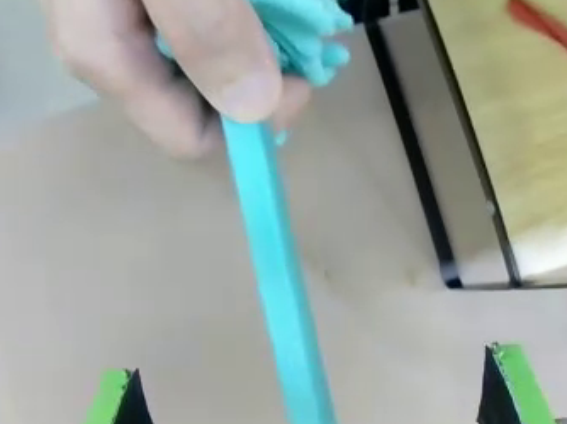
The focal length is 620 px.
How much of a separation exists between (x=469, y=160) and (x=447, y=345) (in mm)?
131

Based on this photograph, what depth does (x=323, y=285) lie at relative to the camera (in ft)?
1.39

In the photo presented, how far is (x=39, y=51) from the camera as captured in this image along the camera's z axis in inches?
56.40

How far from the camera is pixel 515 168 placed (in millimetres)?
264

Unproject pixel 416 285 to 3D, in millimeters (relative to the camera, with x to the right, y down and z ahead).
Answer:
(92, 51, 417)

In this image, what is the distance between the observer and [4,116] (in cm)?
141.7

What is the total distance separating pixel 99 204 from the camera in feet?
1.44

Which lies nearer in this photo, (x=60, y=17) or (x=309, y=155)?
(x=60, y=17)

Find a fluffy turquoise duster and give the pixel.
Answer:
(296, 278)

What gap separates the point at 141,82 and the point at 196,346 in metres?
0.29

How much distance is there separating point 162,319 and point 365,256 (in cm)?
14.9

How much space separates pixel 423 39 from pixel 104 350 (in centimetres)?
32.7

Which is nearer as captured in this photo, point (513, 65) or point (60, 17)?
point (60, 17)

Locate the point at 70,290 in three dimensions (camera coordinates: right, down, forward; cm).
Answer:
(-15.6, 5.9, 43.3)

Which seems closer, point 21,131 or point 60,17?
point 60,17

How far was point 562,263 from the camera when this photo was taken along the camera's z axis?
256mm

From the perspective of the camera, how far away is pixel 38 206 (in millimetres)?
444

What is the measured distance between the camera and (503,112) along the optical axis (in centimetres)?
26.7
